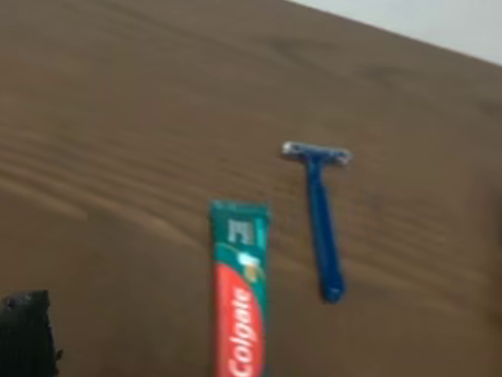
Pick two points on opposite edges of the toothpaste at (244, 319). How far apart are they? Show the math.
Actual size: about 2.1 cm
Edges: (216, 319), (264, 319)
Size in the image = 264 - 216 = 48 px
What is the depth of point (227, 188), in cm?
35.9
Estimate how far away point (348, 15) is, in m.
0.614
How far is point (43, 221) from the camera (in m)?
0.299
